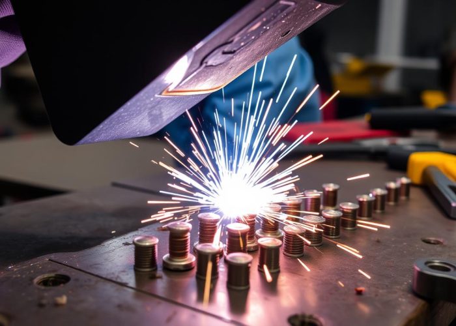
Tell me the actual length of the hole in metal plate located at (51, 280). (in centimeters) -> 2.3 cm
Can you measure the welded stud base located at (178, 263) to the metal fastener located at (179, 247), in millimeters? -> 11 mm
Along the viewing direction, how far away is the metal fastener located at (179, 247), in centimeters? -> 49.9 cm
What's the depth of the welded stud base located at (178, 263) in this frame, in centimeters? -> 49.4 cm
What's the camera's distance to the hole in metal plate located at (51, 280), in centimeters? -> 48.4 cm
